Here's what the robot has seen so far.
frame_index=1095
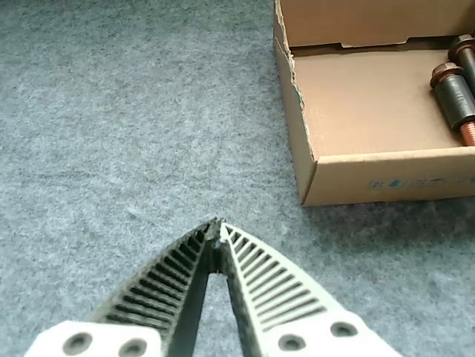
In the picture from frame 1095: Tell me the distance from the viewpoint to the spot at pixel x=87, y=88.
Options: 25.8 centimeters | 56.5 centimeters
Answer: 25.8 centimeters
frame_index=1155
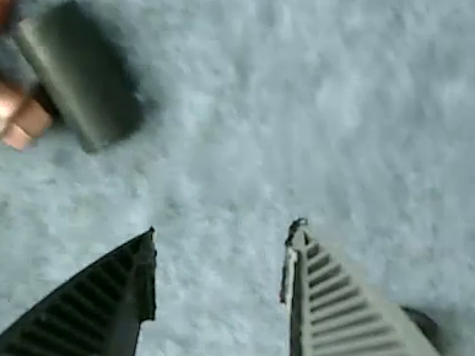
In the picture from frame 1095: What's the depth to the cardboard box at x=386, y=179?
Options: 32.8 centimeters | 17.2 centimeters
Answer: 17.2 centimeters
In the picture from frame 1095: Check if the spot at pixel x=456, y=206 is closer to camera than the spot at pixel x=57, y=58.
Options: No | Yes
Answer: Yes
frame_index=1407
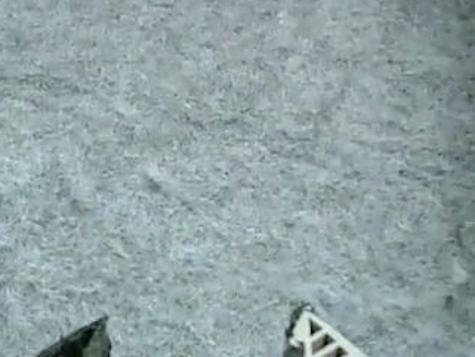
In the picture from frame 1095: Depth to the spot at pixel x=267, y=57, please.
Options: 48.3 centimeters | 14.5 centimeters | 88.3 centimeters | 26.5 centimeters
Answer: 26.5 centimeters
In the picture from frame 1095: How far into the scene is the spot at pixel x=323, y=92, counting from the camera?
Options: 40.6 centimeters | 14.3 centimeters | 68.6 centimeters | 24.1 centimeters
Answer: 24.1 centimeters
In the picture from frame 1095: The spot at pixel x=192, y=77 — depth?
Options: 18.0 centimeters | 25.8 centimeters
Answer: 25.8 centimeters
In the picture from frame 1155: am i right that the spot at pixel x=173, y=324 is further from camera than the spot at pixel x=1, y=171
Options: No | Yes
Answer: Yes
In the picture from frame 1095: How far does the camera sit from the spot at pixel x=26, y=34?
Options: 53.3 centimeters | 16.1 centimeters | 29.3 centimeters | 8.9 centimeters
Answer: 29.3 centimeters
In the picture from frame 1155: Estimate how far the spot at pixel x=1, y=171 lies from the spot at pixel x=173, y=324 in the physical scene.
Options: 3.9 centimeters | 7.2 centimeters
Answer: 7.2 centimeters
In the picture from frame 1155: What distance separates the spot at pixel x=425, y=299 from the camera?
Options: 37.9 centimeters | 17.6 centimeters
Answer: 17.6 centimeters
